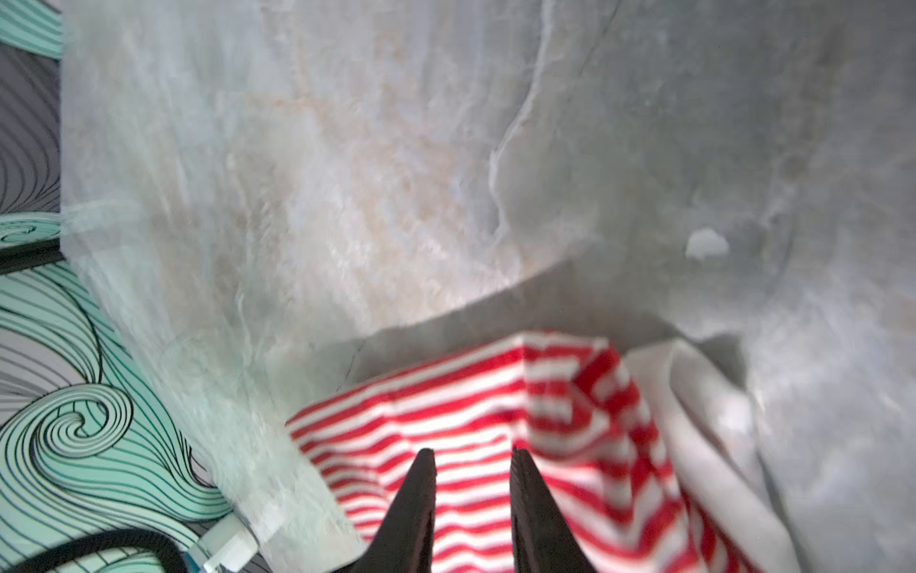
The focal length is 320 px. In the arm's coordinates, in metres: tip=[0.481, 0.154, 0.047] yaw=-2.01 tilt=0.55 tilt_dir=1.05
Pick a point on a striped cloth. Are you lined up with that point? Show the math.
Striped cloth: pixel (542, 392)
Going straight down, the gripper lands at: (507, 401)
Error right in the image: about 0.016 m
Error up in the image: about 0.021 m
Image right, in the arm's axes = (cos(yaw), sin(yaw)) = (cos(-2.01), sin(-2.01)) = (-0.425, -0.905)
Image up, in the arm's axes = (-sin(yaw), cos(yaw)) = (0.905, -0.425)
Move = error right * image right + error up * image up = 0.016 * (-0.425, -0.905) + 0.021 * (0.905, -0.425) = (0.012, -0.023) m
Goal = tip + move = (0.481, 0.154) + (0.012, -0.023) = (0.493, 0.131) m
Length of the move = sqrt(0.012^2 + (-0.023)^2) = 0.026 m
Lined up (within 0.02 m)? 0.026 >= 0.02, so no
